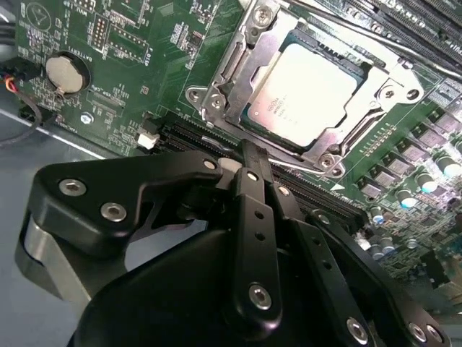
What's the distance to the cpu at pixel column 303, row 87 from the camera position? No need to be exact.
It's roughly 0.14 metres from the lens.
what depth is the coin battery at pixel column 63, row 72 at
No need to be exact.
That's 0.15 metres.
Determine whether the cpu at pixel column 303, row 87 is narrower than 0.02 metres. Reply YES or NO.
NO
